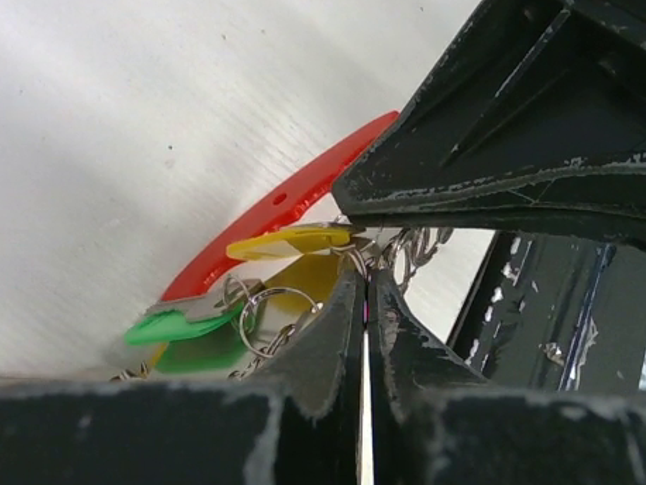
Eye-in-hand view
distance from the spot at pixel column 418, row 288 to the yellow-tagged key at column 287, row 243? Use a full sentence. The direct distance between the spot at pixel column 418, row 288 and the yellow-tagged key at column 287, row 243 works out to 0.113 metres.
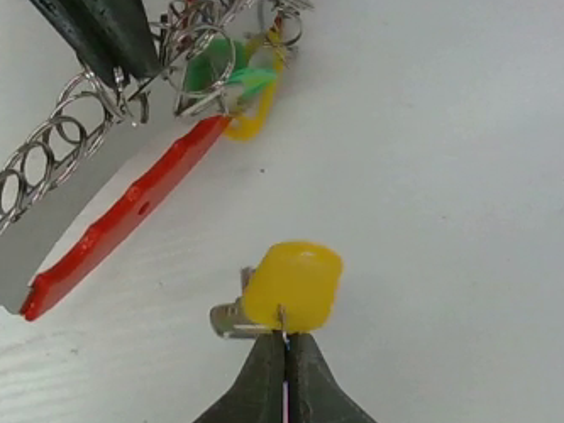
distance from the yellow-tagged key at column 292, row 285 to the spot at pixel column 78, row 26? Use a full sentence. The direct distance between the yellow-tagged key at column 292, row 285 and the spot at pixel column 78, row 26 works out to 0.079 metres.
